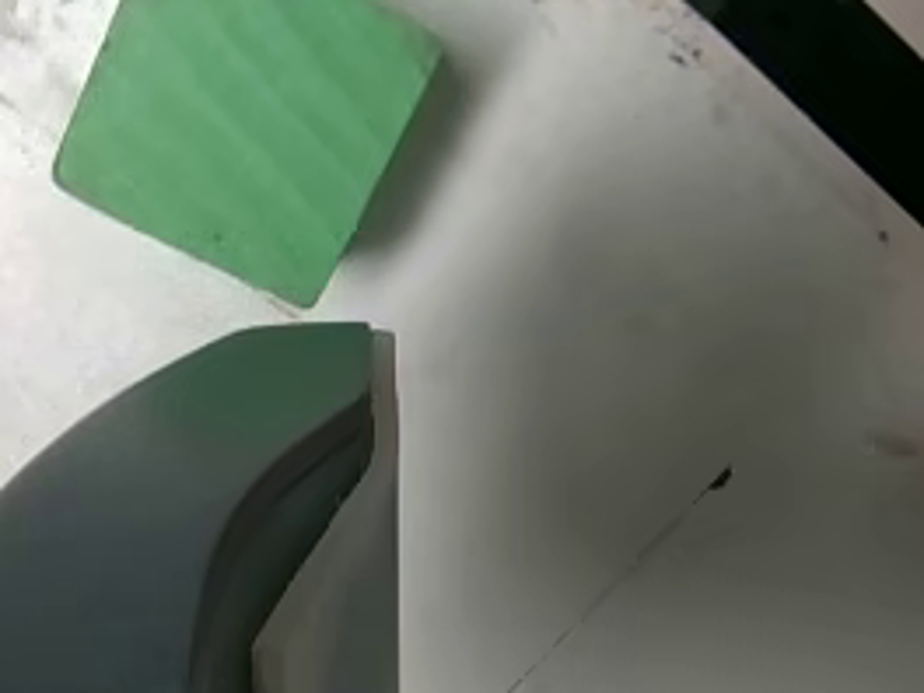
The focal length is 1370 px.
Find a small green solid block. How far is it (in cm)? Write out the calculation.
Location: (253, 89)
Endpoints: (108, 40), (380, 176)
Apparent size = √((380 − 108)² + (176 − 40)²) = 304 px
Real size ≈ 3.9 cm
Distance = focal length × real size / apparent size = 1370 × 3.9 / 304 = 17.6 cm
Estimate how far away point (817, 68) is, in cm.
21.1
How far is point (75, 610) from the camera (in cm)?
8.4
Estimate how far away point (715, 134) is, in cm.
21.4
